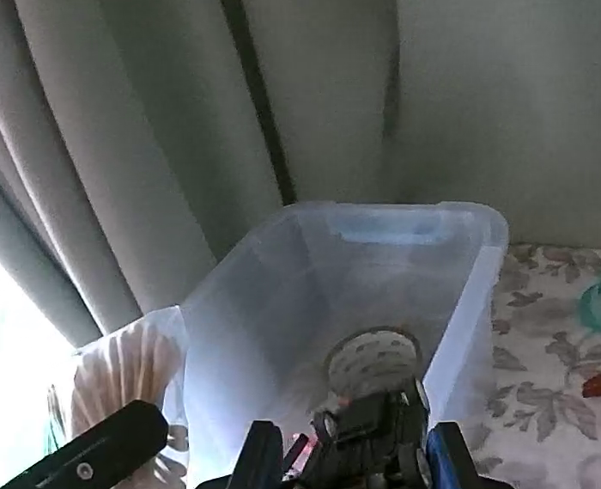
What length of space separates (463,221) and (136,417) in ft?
0.91

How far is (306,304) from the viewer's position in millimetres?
474

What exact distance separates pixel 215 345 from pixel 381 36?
309 millimetres

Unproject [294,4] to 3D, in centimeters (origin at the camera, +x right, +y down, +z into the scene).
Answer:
(-0.9, -21.8, 44.7)

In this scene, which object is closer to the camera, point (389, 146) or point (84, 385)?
point (84, 385)

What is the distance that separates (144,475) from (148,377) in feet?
0.11

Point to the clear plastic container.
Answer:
(338, 292)

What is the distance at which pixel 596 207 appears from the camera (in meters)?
0.46

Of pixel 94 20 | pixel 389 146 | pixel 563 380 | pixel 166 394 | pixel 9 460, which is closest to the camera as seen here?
pixel 166 394

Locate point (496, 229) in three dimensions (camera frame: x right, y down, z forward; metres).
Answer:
(0.129, -0.011, 0.333)

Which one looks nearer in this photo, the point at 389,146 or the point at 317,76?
the point at 317,76

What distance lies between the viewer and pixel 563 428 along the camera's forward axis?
359 mm

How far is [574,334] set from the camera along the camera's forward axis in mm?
431

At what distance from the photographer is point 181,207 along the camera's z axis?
39.9cm

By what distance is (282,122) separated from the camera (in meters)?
0.52

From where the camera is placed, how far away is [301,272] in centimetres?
45.8

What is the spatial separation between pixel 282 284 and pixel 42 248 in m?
0.21

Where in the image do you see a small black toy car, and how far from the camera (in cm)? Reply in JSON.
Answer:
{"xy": [359, 480], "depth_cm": 11.0}

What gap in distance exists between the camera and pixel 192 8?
403 millimetres
